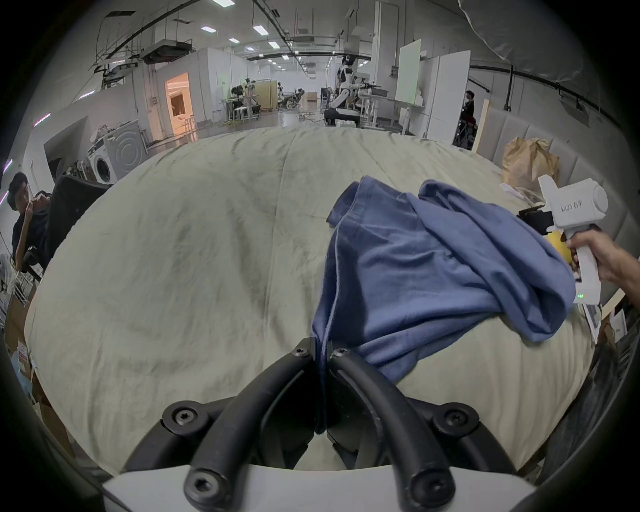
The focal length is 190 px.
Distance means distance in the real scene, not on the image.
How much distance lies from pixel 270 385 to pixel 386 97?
4.200 metres

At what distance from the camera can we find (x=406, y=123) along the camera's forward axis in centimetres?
303.2

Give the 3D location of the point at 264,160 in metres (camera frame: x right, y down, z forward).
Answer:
(-0.134, -0.232, 0.408)

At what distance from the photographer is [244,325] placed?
0.482 ft

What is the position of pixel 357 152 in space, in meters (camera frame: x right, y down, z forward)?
(0.102, -0.285, 0.465)

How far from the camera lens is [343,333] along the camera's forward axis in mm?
133

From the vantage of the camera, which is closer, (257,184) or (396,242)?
(396,242)

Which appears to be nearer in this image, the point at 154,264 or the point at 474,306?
the point at 474,306

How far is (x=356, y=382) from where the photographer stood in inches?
2.58

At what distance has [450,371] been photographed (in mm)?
119

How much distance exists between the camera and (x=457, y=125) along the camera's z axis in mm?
1693

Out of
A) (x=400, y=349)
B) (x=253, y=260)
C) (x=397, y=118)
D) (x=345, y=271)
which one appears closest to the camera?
(x=400, y=349)

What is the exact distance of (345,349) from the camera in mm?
88

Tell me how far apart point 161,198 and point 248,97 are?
20.316 feet

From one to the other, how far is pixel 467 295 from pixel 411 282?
0.063 meters

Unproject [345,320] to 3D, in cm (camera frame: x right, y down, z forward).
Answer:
(2.0, 4.9, 14.0)

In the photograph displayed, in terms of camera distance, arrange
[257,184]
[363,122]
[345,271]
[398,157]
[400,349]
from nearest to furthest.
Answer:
1. [400,349]
2. [345,271]
3. [257,184]
4. [398,157]
5. [363,122]

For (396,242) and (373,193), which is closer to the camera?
(396,242)

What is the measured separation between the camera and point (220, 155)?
1.534ft

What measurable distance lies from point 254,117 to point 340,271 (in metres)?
5.869

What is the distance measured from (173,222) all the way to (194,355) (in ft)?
0.739

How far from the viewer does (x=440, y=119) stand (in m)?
2.060

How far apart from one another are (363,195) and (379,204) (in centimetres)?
2.7
